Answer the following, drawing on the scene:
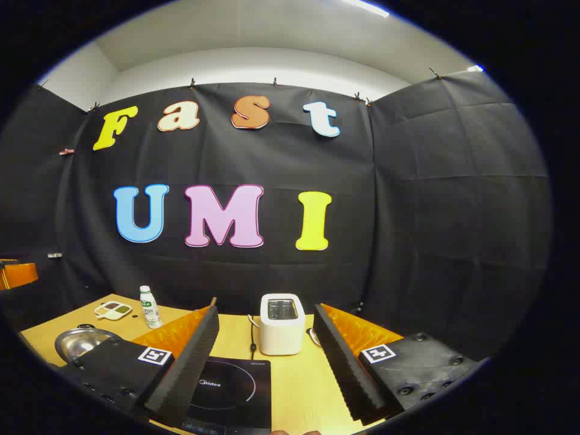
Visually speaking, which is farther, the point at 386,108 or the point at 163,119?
the point at 386,108

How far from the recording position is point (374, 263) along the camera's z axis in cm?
101.7

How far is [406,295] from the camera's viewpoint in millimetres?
787

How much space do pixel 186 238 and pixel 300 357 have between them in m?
0.752

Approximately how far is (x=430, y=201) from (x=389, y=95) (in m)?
0.877

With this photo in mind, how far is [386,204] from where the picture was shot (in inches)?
39.22

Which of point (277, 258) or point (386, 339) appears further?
point (277, 258)

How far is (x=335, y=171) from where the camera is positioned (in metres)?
1.005

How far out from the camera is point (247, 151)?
0.901 metres

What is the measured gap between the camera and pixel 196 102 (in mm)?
839

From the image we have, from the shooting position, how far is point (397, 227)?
0.924 m

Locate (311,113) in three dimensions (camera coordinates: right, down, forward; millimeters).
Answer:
(146, -695, 993)

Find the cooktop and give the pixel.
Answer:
[234, 389]

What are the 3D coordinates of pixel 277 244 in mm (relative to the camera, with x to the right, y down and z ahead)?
(-61, 147, 926)

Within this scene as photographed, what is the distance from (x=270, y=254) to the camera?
918mm

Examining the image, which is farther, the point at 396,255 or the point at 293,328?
the point at 396,255

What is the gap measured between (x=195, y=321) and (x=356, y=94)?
1.659m

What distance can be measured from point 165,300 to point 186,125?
1077 mm

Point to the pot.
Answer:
[80, 341]
